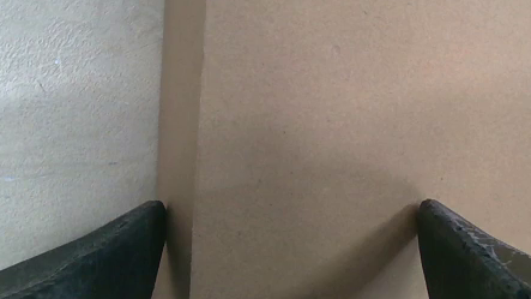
[request] can u tell if the paper box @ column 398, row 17 is left or right of gripper
A: left
B: right
[reply] B
[request] How much more forward travel do the fingers need to be level with the paper box?
A: 0.04m
B: 0.08m
C: 0.06m
[reply] A
